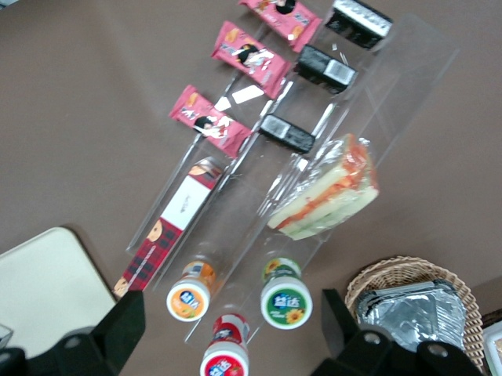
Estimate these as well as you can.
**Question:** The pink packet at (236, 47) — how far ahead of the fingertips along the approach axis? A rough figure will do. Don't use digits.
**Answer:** Three hundred twenty-one millimetres

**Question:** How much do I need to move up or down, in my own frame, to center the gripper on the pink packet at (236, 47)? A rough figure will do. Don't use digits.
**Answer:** Up by two hundred twenty-three millimetres

